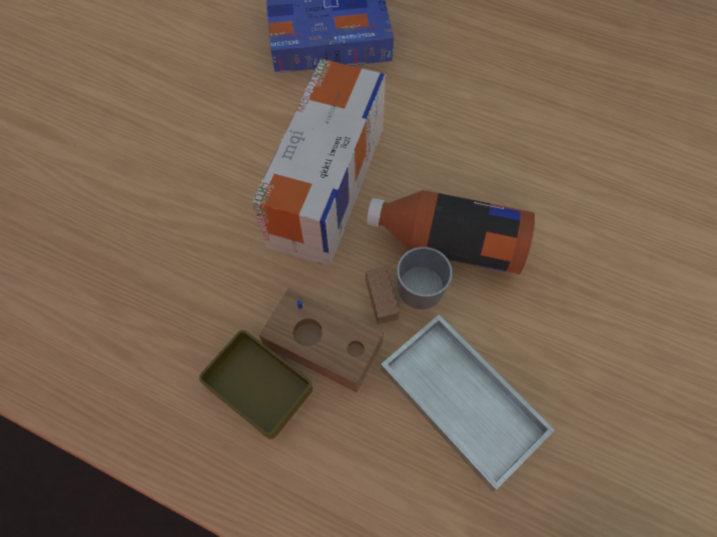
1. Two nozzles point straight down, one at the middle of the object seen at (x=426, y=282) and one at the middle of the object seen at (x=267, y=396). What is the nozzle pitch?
20 centimeters
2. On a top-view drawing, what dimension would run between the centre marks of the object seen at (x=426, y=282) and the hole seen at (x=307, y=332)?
14 centimeters
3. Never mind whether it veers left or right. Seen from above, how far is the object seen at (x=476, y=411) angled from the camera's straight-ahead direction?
41°
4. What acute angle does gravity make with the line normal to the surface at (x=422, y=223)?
33°
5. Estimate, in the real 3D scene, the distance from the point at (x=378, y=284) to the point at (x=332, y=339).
8 centimeters
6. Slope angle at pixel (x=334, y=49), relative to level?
89°
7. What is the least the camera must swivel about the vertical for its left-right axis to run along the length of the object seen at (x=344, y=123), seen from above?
72°
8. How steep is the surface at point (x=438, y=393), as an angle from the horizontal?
0°
